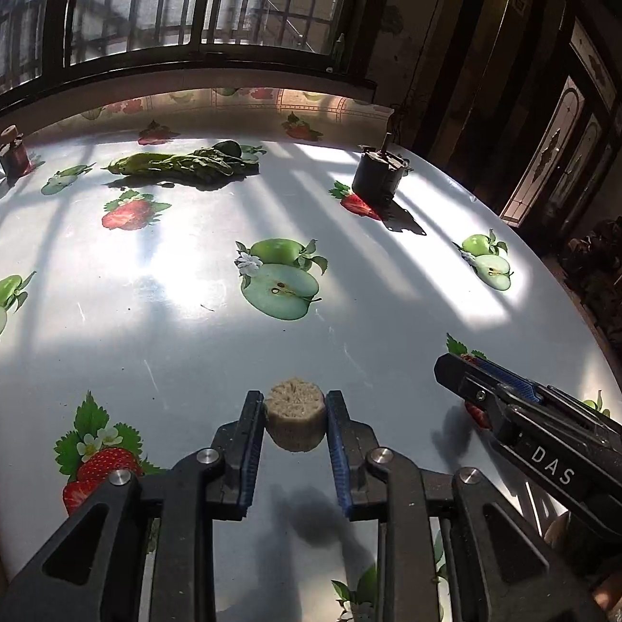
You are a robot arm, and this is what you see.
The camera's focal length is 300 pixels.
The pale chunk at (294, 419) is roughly 2.3 cm across.
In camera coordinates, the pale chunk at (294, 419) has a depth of 10.6 cm.
